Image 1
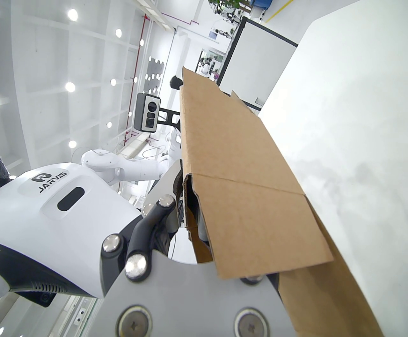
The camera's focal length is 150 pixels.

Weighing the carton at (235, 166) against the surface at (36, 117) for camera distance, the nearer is the carton at (235, 166).
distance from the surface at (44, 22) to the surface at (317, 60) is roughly 4.79 meters
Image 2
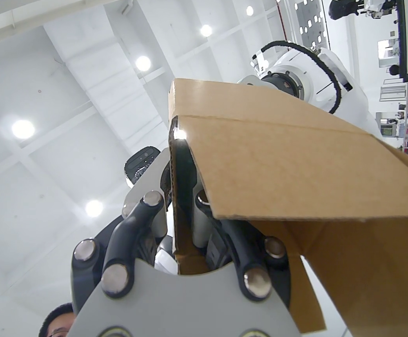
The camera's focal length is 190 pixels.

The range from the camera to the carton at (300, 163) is 0.09 meters.
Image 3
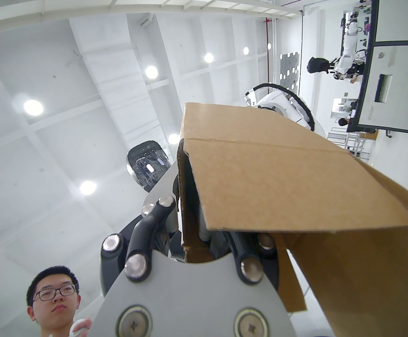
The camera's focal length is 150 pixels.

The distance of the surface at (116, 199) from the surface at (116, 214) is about 0.36 meters.
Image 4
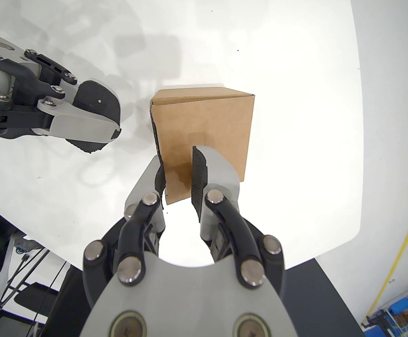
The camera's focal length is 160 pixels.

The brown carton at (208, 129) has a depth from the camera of 0.13 meters.
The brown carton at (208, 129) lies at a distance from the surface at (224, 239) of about 0.08 meters.
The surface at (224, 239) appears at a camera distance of 0.08 meters.
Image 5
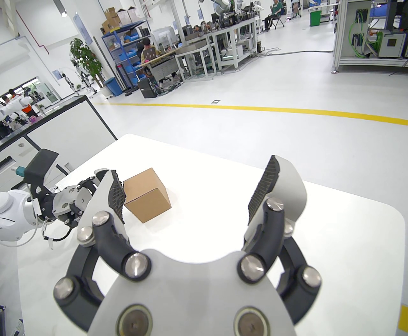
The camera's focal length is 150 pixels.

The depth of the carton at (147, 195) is 0.33 meters.
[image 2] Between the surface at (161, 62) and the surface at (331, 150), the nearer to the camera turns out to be the surface at (331, 150).
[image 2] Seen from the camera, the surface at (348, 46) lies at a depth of 4.78 meters.
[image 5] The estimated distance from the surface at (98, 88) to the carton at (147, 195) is 6.69 meters.
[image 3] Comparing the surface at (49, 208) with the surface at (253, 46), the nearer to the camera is the surface at (49, 208).
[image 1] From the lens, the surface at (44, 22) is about 2.65 meters away.
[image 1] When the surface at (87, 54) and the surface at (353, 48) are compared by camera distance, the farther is the surface at (87, 54).
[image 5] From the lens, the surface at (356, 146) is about 1.09 meters away.
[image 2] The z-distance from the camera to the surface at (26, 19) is 2.23 meters.
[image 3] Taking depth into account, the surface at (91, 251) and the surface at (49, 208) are 1.35 meters apart.
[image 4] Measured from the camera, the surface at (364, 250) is 1.81 meters away.
